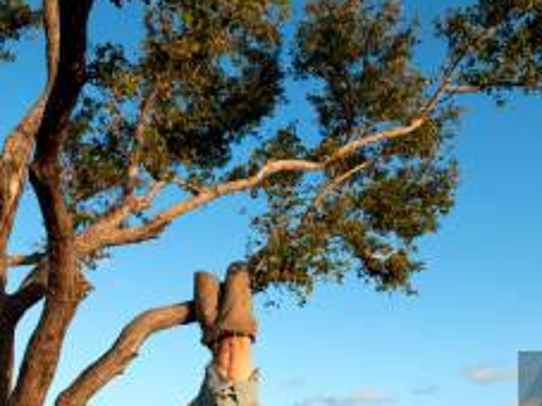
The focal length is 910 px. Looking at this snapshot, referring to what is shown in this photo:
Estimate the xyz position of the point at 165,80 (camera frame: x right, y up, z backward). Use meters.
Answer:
(-1.68, 2.01, -15.50)

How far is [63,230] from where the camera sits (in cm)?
1159

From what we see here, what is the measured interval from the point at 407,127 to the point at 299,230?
271 cm

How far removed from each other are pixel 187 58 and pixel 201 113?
1.29 meters

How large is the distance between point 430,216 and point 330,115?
104 inches

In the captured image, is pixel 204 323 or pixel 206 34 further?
pixel 206 34

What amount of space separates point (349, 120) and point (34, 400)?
7958 mm

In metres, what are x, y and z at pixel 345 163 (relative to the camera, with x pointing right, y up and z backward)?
(1.38, 0.71, -16.67)

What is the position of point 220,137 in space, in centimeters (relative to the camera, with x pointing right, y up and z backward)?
(-86, 117, -1673)

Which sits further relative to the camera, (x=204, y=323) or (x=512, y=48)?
(x=512, y=48)

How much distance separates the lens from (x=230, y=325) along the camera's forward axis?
9198 mm

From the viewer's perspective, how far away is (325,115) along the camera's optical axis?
56.2ft

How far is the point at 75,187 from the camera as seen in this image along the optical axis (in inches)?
639

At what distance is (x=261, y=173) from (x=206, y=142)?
2.38m

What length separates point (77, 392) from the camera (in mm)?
12272

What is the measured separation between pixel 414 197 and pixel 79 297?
22.8ft

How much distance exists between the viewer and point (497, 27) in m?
16.3

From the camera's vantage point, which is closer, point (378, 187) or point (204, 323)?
point (204, 323)

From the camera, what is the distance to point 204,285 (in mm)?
9916

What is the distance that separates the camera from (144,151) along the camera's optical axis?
15194 millimetres

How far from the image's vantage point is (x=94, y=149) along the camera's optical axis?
1620 cm
